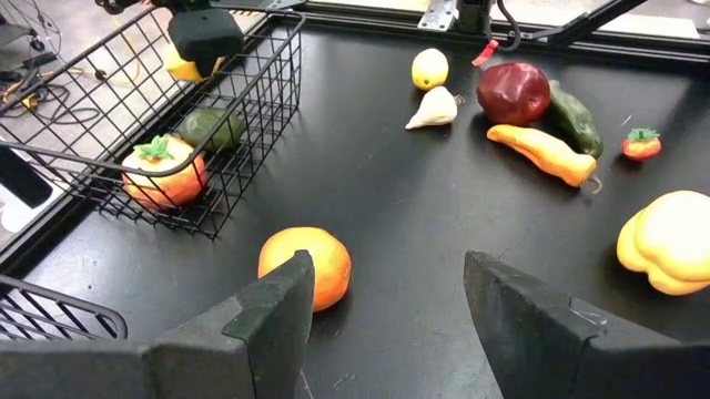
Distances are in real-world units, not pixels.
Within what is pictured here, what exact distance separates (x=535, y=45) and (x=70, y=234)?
685 mm

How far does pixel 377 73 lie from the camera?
554 millimetres

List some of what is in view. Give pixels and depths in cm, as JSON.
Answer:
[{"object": "orange", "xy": [330, 266], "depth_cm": 28.4}]

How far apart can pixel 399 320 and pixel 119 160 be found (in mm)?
396

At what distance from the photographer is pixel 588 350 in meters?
0.056

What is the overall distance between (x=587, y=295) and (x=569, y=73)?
0.364 m

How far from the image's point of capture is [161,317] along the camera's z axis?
321mm

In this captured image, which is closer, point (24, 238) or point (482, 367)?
point (482, 367)

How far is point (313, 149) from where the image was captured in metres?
0.453

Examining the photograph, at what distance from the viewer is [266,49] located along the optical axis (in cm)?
61.6

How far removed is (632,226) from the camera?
30.9 centimetres

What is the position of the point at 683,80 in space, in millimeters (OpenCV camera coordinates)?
(461, -174, 503)

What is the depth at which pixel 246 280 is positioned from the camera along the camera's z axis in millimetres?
341

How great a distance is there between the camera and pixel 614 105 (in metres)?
0.477

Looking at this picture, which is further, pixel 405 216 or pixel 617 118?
pixel 617 118

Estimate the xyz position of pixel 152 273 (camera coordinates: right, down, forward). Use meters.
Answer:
(-0.202, 0.069, 0.351)

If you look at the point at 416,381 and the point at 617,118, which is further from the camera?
the point at 617,118

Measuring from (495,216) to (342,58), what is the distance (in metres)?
0.371
